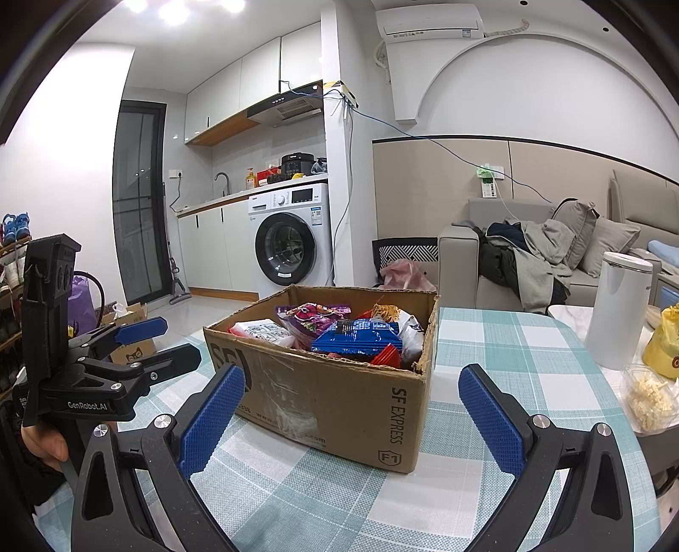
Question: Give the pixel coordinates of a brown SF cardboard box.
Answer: 340,395

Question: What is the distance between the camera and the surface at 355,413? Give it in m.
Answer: 0.17 m.

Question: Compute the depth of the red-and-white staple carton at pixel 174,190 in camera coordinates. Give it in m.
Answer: Not in view.

